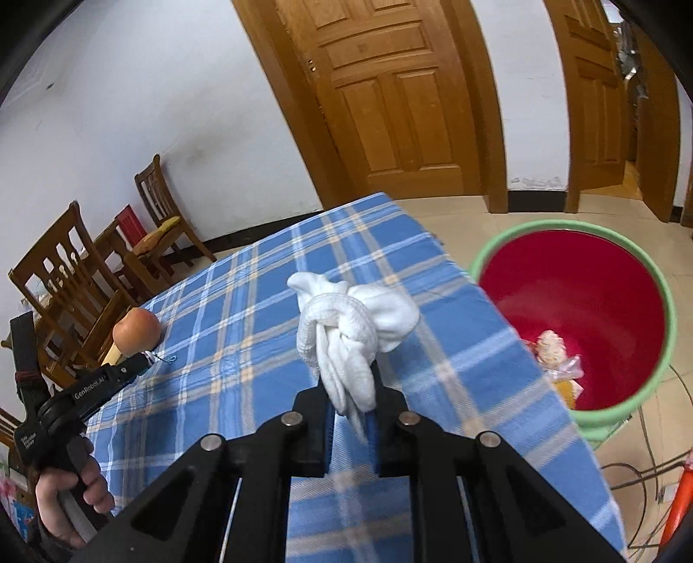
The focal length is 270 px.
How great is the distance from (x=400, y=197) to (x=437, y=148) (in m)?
0.388

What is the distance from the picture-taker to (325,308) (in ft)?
0.352

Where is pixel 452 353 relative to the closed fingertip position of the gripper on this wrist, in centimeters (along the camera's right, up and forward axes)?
(7.3, 0.0, 4.5)

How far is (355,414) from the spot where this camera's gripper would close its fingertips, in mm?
32

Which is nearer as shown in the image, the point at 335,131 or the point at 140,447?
the point at 140,447

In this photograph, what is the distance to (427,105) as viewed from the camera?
40.57 inches

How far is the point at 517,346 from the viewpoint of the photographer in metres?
0.159

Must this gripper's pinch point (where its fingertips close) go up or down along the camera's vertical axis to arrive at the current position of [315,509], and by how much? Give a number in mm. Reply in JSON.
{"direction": "down", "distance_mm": 92}

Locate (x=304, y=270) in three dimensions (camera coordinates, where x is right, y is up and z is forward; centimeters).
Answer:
(-4.9, 3.6, 30.4)

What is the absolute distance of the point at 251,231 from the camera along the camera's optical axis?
1660 millimetres

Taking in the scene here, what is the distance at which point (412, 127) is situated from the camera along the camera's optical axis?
1151mm

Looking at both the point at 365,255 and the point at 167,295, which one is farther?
the point at 167,295

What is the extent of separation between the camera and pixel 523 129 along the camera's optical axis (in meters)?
0.794

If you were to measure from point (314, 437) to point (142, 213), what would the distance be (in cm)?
239.0

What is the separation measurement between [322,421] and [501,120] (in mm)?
1288

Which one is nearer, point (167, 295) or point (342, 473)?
point (342, 473)

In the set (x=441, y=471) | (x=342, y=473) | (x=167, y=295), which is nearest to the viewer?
(x=441, y=471)

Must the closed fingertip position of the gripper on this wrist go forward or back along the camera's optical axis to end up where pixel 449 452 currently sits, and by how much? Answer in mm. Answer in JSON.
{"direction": "back", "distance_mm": 69}

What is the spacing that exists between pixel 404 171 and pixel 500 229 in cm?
63.3

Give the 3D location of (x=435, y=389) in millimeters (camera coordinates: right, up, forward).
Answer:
(58, -58, 161)

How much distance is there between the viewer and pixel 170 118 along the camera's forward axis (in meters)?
1.056

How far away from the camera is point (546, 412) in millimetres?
120

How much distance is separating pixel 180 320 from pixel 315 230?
23.2cm

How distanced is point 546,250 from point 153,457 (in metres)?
0.509

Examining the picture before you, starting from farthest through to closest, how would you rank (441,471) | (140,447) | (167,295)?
(167,295) → (140,447) → (441,471)

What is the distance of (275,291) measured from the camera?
29.3 cm

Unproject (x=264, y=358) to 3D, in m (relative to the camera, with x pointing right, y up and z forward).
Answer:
(-0.074, -0.051, 0.226)
